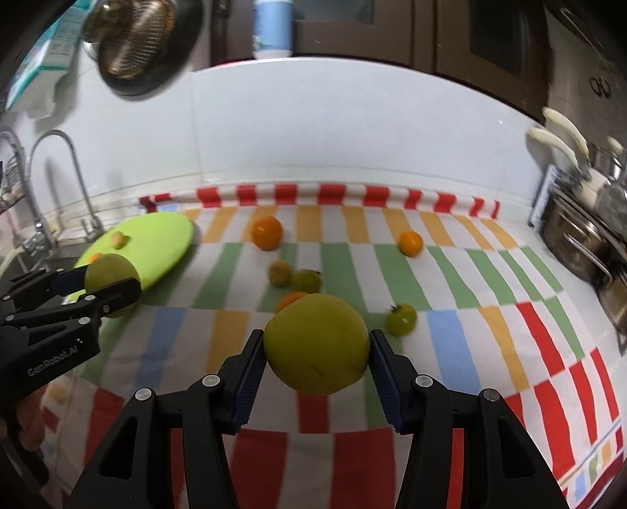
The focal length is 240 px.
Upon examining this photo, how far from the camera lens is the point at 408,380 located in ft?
0.24

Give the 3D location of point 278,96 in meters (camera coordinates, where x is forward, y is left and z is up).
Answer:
(0.294, 0.059, 0.262)

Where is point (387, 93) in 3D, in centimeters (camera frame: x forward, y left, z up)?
(28.9, -10.9, 27.2)

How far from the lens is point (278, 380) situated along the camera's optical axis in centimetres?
17.2

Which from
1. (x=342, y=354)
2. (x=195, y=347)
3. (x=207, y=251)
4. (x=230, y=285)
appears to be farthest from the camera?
(x=207, y=251)

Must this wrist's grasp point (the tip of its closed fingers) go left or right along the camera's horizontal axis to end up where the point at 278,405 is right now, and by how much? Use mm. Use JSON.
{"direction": "left", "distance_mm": 29}

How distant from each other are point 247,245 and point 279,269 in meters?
0.09

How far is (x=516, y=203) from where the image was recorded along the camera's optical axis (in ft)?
1.28

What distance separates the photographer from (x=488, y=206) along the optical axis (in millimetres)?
385

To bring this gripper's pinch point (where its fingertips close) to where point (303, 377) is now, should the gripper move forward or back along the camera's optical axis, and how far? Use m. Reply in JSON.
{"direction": "back", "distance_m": 0.037}

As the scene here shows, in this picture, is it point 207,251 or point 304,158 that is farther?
point 304,158

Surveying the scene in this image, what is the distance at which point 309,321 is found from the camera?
9.8 centimetres

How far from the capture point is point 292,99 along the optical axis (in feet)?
0.98

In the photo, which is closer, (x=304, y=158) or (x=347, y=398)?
(x=347, y=398)

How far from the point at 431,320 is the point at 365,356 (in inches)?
5.95

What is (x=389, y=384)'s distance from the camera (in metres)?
0.07

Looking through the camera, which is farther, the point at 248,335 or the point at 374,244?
the point at 374,244

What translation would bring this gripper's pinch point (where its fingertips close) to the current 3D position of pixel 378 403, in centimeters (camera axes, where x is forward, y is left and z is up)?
(2.8, -4.5, -6.4)

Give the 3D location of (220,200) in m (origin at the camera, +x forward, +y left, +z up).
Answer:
(0.386, 0.169, 0.121)

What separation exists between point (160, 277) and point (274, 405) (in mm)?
208

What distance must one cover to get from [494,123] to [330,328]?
484 millimetres

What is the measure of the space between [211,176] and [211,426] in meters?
0.42

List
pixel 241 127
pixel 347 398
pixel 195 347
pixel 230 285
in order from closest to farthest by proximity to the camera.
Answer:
1. pixel 347 398
2. pixel 195 347
3. pixel 230 285
4. pixel 241 127

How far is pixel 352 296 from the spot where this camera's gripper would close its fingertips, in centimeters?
11.8

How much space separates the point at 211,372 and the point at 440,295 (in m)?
0.24

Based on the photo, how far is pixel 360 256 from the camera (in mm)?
292

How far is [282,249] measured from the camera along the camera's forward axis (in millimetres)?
299
